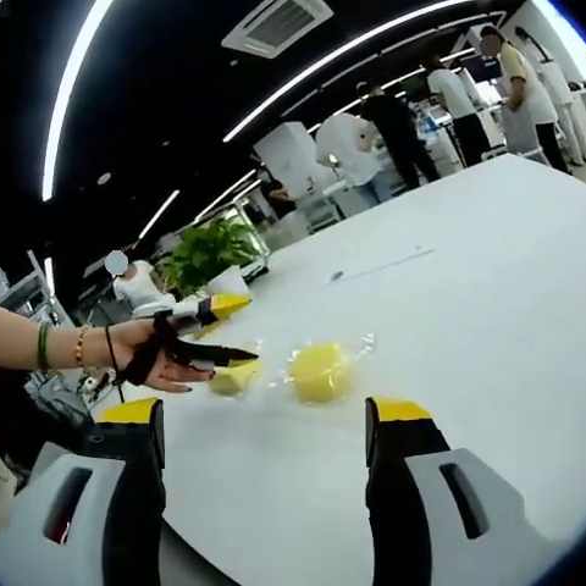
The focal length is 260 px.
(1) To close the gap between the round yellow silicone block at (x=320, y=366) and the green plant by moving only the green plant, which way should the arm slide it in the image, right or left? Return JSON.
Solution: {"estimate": "right"}
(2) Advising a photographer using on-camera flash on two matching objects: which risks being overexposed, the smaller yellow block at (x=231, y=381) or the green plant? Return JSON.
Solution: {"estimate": "the smaller yellow block"}
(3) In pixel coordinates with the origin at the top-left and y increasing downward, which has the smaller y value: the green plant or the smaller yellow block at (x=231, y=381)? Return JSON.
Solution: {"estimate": "the green plant"}
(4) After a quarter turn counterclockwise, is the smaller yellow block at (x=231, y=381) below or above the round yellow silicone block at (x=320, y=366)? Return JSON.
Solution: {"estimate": "below"}
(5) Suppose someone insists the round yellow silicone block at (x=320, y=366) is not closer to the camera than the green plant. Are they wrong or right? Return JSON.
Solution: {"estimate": "wrong"}
